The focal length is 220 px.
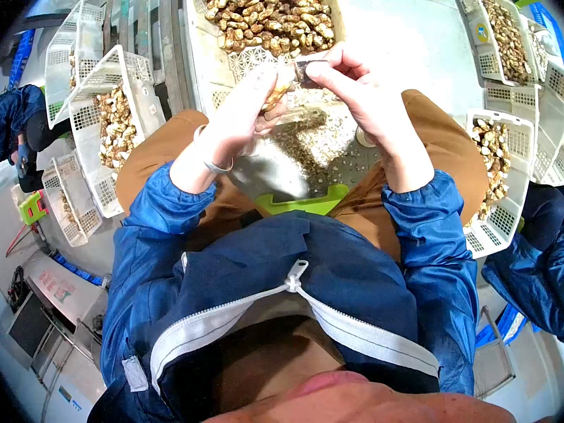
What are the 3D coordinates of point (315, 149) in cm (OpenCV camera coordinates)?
(11.7, -22.2, 74.7)

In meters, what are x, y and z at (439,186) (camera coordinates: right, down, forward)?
(0.178, -0.029, 0.196)

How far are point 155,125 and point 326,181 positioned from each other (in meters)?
0.620

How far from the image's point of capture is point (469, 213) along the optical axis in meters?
0.244

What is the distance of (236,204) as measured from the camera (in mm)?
461

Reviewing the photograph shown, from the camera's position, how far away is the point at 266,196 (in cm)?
84.9

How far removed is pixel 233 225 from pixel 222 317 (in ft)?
0.960

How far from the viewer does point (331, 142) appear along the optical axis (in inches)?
28.56

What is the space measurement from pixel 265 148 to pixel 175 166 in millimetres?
562

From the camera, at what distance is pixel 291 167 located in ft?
2.618

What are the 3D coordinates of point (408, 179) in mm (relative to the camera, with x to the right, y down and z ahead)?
(139, -36, 208)

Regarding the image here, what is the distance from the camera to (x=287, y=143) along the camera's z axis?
75.1 centimetres

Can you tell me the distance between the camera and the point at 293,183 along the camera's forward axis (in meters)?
0.827

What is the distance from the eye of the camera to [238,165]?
828mm

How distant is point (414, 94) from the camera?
41.0cm
